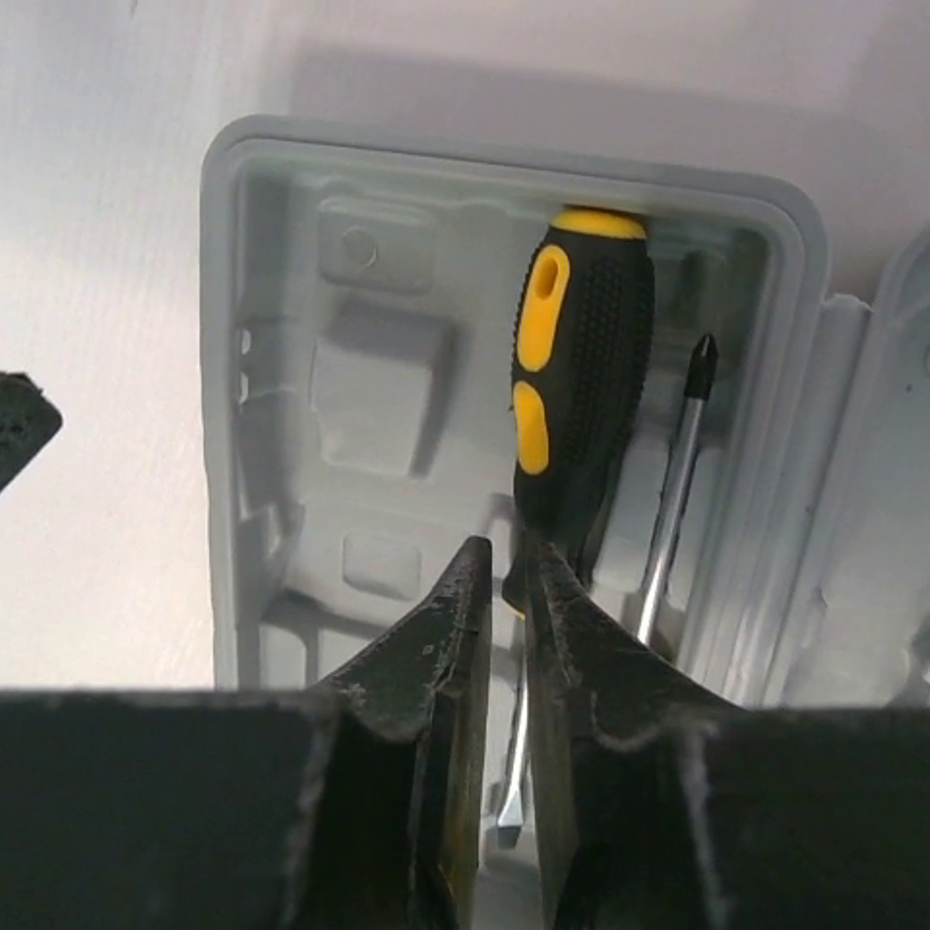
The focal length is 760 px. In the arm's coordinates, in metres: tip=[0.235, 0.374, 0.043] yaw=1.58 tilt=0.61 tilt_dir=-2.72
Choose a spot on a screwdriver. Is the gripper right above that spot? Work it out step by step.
Screwdriver: pixel (589, 289)
Going straight down, the gripper lands at: (520, 527)
Offset right in the image ≈ 0.013 m
Offset up in the image ≈ 0.050 m
Image right, in the arm's axes = (cos(yaw), sin(yaw)) = (cos(1.58), sin(1.58)) = (-0.009, 1.000)
Image up, in the arm's axes = (-sin(yaw), cos(yaw)) = (-1.000, -0.009)
Move = offset right × image right + offset up × image up = 0.013 × (-0.009, 1.000) + 0.050 × (-1.000, -0.009) = (-0.050, 0.013) m
Target = tip + move = (0.235, 0.374) + (-0.050, 0.013) = (0.185, 0.387) m
Length of the move = √((-0.050)² + 0.013²) = 0.052 m
Lined up (within 0.02 m)? 0.052 ≥ 0.02, so no
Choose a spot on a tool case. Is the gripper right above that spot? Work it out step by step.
Tool case: pixel (907, 524)
Going straight down, the gripper lands at: (520, 527)
Offset right in the image ≈ 0.077 m
Offset up in the image ≈ 0.004 m
Image right, in the arm's axes = (cos(yaw), sin(yaw)) = (cos(1.58), sin(1.58)) = (-0.009, 1.000)
Image up, in the arm's axes = (-sin(yaw), cos(yaw)) = (-1.000, -0.009)
Move = offset right × image right + offset up × image up = 0.077 × (-0.009, 1.000) + 0.004 × (-1.000, -0.009) = (-0.005, 0.077) m
Target = tip + move = (0.235, 0.374) + (-0.005, 0.077) = (0.230, 0.451) m
Length of the move = √((-0.005)² + 0.077²) = 0.077 m
Lined up (within 0.02 m)? 0.077 ≥ 0.02, so no
